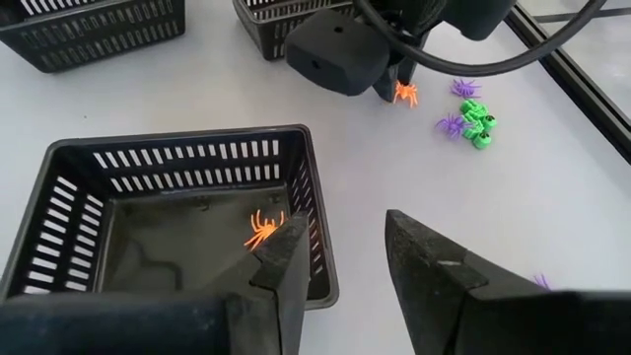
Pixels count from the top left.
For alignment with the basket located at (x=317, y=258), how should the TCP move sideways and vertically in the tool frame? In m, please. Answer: left: 0.009 / down: 0.048
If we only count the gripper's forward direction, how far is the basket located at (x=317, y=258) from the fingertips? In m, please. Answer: 0.052
